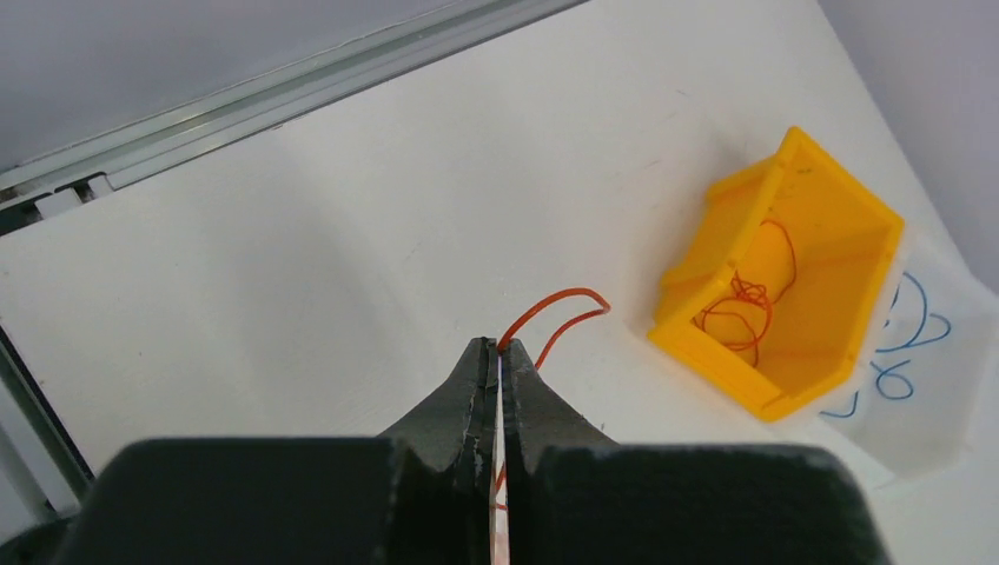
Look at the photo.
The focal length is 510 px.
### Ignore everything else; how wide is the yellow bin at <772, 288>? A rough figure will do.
Just about 14 centimetres.

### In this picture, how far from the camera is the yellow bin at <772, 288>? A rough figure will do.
Around 43 centimetres.

